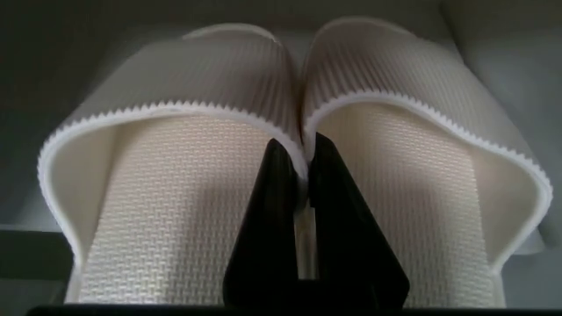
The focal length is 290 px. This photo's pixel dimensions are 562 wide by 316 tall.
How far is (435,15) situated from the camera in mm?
248

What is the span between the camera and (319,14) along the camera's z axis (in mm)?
256

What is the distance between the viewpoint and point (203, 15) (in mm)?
258
